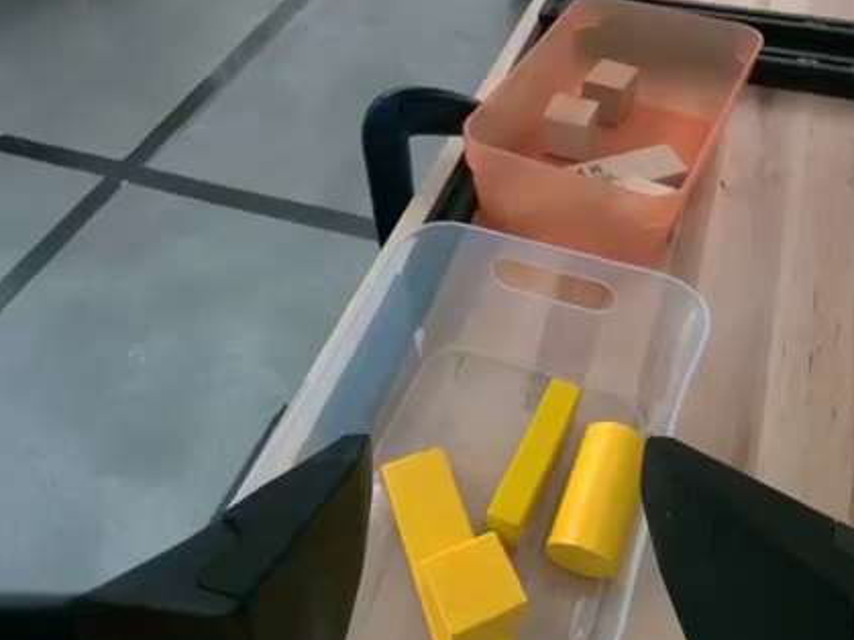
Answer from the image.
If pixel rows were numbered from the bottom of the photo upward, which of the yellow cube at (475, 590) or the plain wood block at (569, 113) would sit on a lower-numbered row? The yellow cube
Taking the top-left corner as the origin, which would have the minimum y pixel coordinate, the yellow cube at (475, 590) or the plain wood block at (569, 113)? The plain wood block
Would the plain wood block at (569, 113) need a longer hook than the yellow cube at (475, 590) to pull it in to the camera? Yes
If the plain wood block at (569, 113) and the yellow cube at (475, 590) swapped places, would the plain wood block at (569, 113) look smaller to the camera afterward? No
